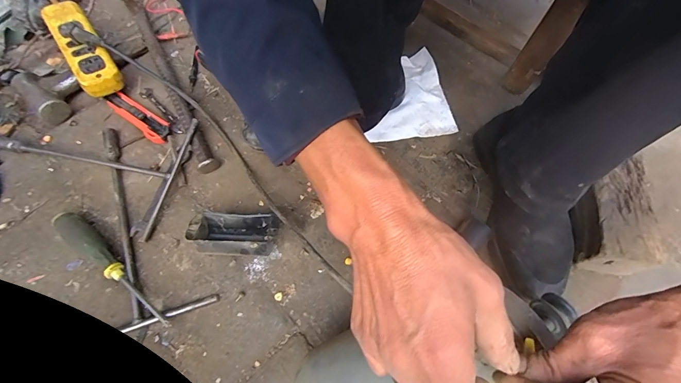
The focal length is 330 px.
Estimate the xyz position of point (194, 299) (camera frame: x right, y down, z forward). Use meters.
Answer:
(-0.180, 0.134, 0.410)

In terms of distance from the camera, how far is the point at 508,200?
16.85 inches

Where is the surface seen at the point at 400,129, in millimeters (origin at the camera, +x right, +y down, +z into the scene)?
(94, -97, 519)

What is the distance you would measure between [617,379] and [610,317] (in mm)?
35

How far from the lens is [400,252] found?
0.611ft

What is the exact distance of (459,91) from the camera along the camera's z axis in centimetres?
56.5

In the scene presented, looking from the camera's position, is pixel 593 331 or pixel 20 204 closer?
pixel 593 331

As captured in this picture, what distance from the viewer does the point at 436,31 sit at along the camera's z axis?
61.9 cm

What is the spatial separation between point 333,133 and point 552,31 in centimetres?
45.7

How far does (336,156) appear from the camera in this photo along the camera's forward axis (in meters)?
0.20

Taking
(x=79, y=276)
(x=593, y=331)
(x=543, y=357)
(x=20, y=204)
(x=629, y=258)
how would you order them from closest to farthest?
(x=593, y=331) < (x=543, y=357) < (x=629, y=258) < (x=79, y=276) < (x=20, y=204)

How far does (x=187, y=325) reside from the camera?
1.298 ft

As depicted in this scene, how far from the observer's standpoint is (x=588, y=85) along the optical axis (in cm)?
26.4

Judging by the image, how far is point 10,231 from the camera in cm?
45.5

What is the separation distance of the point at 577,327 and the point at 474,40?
50.6 centimetres

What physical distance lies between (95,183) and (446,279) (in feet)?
1.70

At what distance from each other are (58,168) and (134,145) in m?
0.11

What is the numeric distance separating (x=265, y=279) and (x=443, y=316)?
29.4cm

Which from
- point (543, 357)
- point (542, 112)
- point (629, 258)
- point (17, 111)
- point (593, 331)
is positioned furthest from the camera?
point (17, 111)

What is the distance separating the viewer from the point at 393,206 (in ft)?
0.63

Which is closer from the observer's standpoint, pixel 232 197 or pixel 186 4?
pixel 186 4

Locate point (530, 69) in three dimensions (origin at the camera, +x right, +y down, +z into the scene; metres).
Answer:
(0.301, -0.194, 0.525)

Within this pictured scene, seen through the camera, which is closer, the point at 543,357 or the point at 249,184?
the point at 543,357
